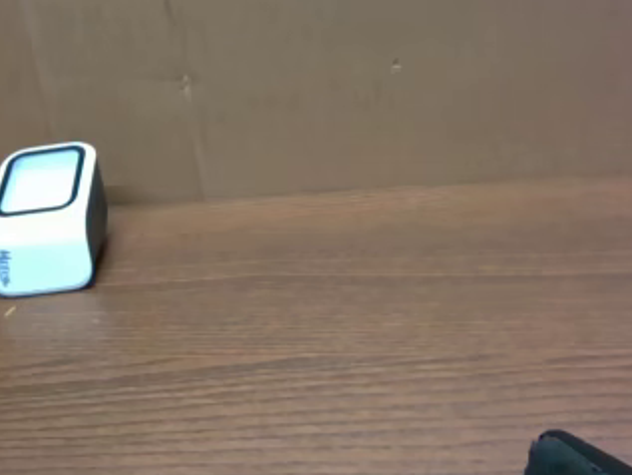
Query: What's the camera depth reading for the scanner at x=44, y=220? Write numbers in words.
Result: forty-nine centimetres
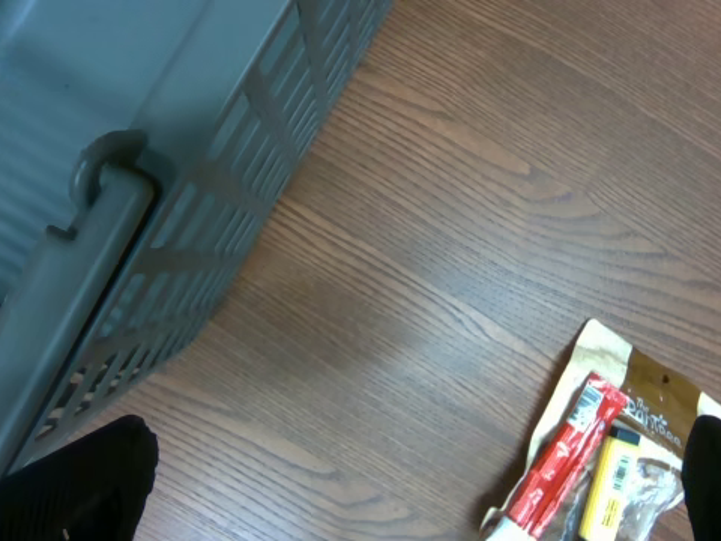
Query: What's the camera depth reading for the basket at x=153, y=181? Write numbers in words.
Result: fifteen centimetres
